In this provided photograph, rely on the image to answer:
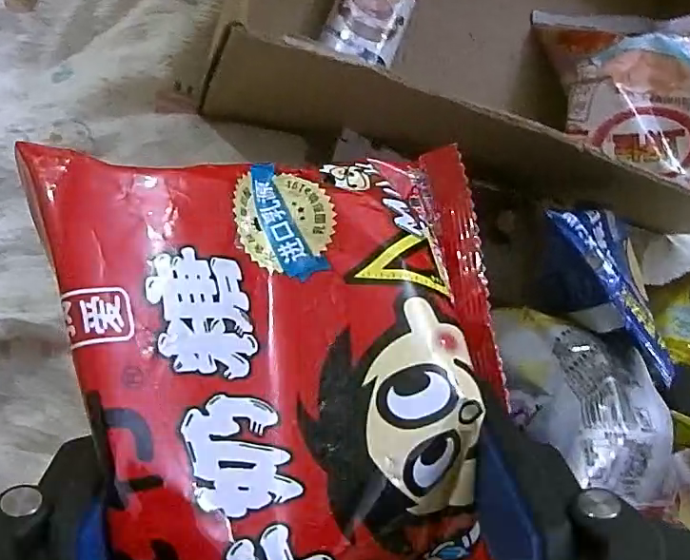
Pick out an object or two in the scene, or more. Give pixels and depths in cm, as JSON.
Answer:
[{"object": "cardboard box", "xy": [496, 134], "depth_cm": 18.7}, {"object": "red snack bag", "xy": [277, 372], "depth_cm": 9.9}]

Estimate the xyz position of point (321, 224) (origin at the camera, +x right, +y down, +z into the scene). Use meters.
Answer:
(-0.005, -0.011, 0.115)

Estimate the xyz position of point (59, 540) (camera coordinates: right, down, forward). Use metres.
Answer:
(-0.039, 0.037, 0.070)

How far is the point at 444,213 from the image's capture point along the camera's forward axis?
0.14 metres

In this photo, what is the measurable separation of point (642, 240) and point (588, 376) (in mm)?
150

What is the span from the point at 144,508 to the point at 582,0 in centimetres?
35.2

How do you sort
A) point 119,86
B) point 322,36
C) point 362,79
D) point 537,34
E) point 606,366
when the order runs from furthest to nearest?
point 537,34
point 322,36
point 119,86
point 606,366
point 362,79

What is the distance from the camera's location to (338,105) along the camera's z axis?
0.19 meters

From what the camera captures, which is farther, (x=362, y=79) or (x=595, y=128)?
(x=595, y=128)

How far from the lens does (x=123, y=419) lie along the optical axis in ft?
0.27

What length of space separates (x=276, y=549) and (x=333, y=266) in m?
0.05

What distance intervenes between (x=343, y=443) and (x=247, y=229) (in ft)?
0.14

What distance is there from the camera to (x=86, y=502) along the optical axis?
0.252 feet

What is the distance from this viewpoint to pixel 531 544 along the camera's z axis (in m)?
0.07

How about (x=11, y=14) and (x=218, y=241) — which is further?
(x=11, y=14)

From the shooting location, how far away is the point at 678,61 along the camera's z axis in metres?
0.25

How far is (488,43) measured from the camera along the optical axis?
28.3 cm

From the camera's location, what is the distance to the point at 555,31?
28.4 centimetres
